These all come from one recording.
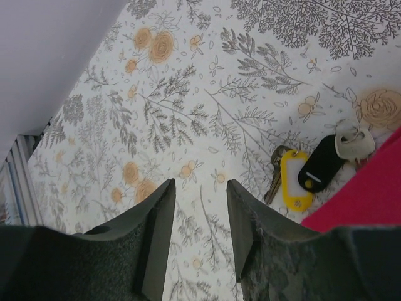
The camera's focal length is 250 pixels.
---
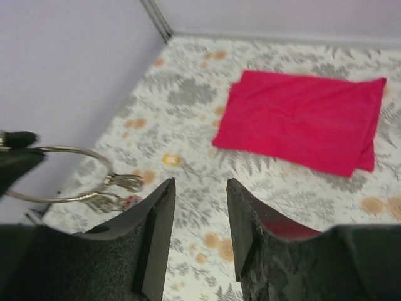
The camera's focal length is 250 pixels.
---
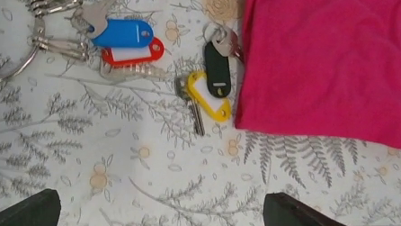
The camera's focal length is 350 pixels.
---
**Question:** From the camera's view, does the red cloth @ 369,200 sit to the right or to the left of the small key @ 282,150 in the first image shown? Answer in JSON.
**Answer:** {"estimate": "right"}

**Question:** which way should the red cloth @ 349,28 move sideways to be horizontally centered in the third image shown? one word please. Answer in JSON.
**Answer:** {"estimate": "left"}

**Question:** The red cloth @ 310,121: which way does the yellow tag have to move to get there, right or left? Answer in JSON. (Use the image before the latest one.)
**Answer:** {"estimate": "right"}

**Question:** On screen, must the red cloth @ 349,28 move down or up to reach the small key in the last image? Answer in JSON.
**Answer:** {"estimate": "down"}

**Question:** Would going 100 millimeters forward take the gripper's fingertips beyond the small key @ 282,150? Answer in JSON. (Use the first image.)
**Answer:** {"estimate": true}

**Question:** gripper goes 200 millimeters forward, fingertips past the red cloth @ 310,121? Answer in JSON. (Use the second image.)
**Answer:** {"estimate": false}

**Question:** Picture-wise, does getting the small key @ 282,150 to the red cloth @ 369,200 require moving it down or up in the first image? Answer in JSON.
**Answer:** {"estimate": "down"}

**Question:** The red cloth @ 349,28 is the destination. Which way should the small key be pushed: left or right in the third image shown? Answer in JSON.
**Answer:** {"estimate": "right"}

